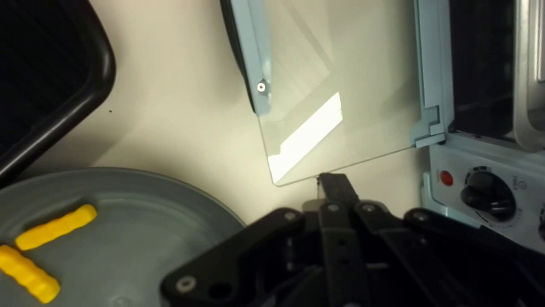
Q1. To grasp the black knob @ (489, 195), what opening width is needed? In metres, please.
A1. 0.036 metres.

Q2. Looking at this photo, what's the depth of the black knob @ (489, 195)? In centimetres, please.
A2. 21.8 centimetres.

